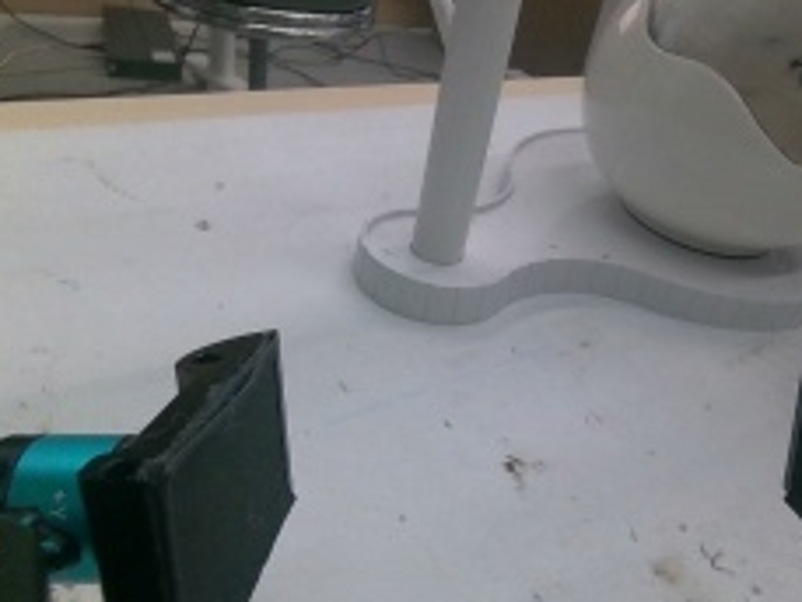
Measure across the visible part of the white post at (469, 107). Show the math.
Actual span ≈ 1.9 cm
Edge pixels: (438, 100), (496, 113)
Apparent span = √((496 - 438)² + (113 - 100)²) = 59 px
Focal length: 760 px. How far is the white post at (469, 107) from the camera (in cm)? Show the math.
Depth = focal length × actual span / apparent span = 760 × 1.9 / 59 = 24.5 cm
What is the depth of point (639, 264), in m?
0.31
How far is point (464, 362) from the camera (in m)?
0.26
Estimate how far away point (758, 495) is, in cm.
23.8
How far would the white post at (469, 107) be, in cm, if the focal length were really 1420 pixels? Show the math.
Depth = focal length × actual span / apparent span = 1420 × 1.9 / 59 = 45.7 cm
